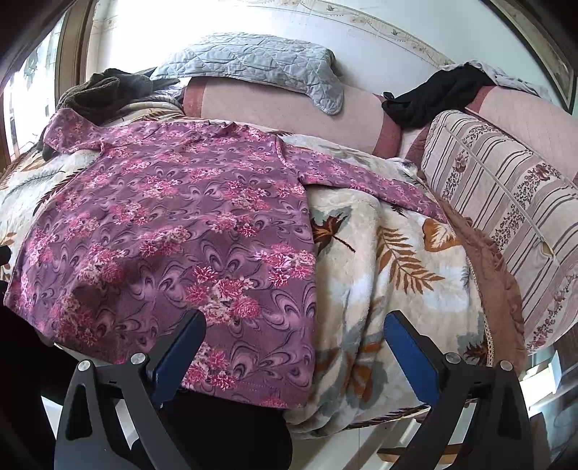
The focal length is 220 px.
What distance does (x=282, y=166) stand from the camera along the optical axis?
1.301ft

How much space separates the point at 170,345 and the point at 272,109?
0.688 meters

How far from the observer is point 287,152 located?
46.0 cm

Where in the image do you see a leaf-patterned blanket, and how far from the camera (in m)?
[390,274], 0.269 m

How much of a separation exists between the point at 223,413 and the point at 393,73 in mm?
1096

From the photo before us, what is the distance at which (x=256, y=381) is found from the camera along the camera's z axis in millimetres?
162

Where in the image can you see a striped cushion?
(506, 206)

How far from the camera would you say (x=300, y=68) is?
47.4 cm

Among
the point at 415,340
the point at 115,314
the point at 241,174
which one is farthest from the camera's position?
the point at 241,174

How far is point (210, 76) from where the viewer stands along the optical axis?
1.579ft

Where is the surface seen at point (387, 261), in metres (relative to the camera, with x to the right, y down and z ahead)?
(0.130, 0.020, 0.283)

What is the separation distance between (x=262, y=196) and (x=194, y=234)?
126mm

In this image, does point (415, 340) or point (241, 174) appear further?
point (241, 174)

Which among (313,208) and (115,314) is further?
(313,208)

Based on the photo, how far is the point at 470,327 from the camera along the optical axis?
236 mm

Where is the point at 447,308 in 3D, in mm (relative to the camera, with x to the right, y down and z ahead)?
(225, 89, 253)

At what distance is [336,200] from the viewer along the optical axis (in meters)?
0.349

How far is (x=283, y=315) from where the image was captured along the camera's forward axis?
0.201m

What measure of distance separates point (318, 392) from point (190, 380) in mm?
117

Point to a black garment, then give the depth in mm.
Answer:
(433, 94), 500 mm

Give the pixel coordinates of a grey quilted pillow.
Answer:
(252,68)
